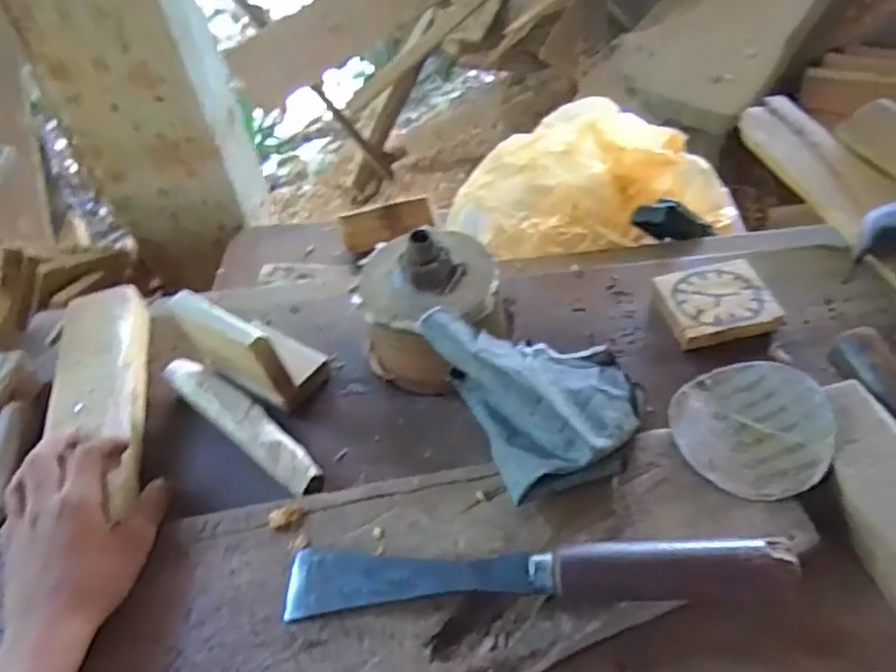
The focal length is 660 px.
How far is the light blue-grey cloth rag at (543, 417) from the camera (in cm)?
42.9
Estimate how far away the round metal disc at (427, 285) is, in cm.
45.8
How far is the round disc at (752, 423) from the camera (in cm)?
40.0
